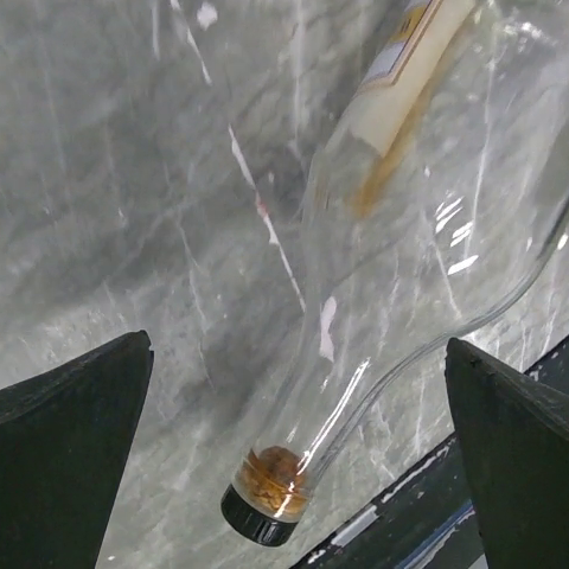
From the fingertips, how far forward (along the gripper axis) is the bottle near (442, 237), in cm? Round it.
11 cm

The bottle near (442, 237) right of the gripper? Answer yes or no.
yes

